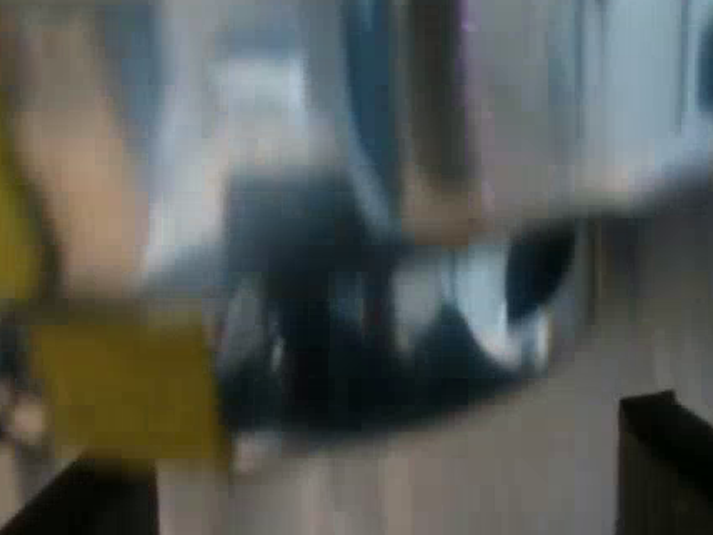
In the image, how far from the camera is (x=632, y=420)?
104 mm

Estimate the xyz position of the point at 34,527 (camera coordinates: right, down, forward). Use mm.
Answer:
(-28, 23, 90)

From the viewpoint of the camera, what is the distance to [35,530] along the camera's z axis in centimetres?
8.9

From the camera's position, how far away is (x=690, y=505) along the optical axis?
9.1 centimetres

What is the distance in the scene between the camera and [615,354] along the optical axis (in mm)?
169

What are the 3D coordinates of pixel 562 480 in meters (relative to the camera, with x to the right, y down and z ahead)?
(0.036, 0.037, 0.176)

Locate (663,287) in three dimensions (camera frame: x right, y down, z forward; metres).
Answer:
(0.050, 0.003, 0.164)

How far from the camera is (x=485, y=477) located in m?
0.180

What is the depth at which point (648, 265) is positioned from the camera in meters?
0.164

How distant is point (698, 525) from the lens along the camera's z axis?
0.295 ft

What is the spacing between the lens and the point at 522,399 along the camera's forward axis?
0.174m

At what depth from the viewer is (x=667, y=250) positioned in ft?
0.534
